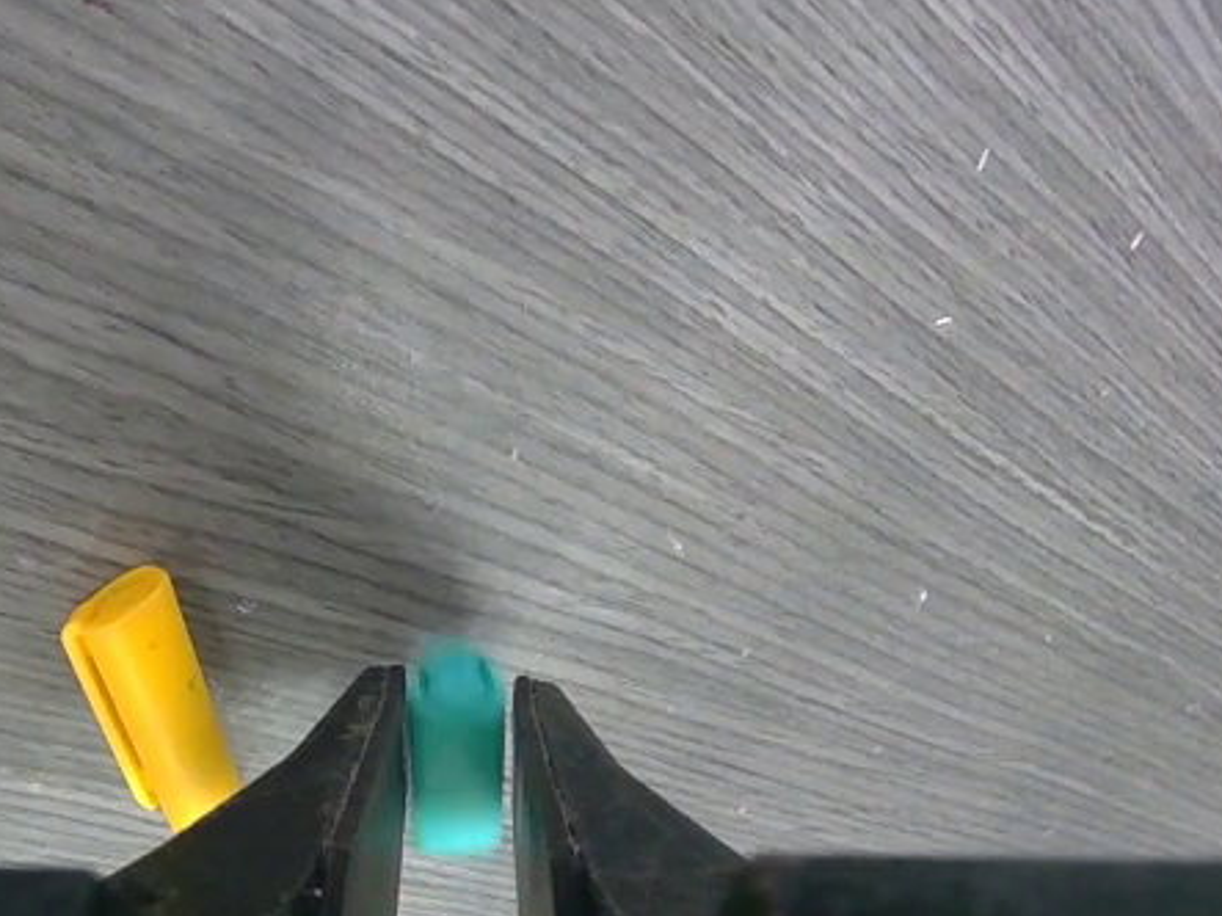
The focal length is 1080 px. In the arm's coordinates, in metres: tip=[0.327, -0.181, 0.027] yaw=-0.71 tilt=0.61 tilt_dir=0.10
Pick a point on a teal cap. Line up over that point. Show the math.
Teal cap: at (459, 757)
Going straight down, the gripper lands at: (453, 695)
Error right in the picture ≈ -0.004 m
Error up in the picture ≈ -0.002 m
Picture right, in the arm's axes = (cos(yaw), sin(yaw)) = (cos(-0.71), sin(-0.71)) = (0.758, -0.652)
Picture up, in the arm's axes = (-sin(yaw), cos(yaw)) = (0.652, 0.758)
Move = error right · picture right + error up · picture up = -0.004 · (0.758, -0.652) + (-0.002) · (0.652, 0.758) = (-0.004, 0.001) m
New position = tip + move = (0.327, -0.181) + (-0.004, 0.001) = (0.323, -0.180) m
Length of the move = √((-0.004)² + 0.001²) = 0.004 m
Lined up before moving (within 0.02 m)? 0.004 < 0.02, so yes
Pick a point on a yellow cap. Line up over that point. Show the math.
Yellow cap: at (147, 691)
Going straight down, the gripper lands at: (453, 695)
Error right in the picture ≈ -0.040 m
Error up in the picture ≈ 0.009 m
Picture right, in the arm's axes = (cos(yaw), sin(yaw)) = (cos(-0.71), sin(-0.71)) = (0.758, -0.652)
Picture up, in the arm's axes = (-sin(yaw), cos(yaw)) = (0.652, 0.758)
Move = error right · picture right + error up · picture up = -0.040 · (0.758, -0.652) + 0.009 · (0.652, 0.758) = (-0.024, 0.033) m
New position = tip + move = (0.327, -0.181) + (-0.024, 0.033) = (0.303, -0.148) m
Length of the move = √((-0.024)² + 0.033²) = 0.041 m
Lined up before moving (within 0.02 m)? 0.041 ≥ 0.02, so no
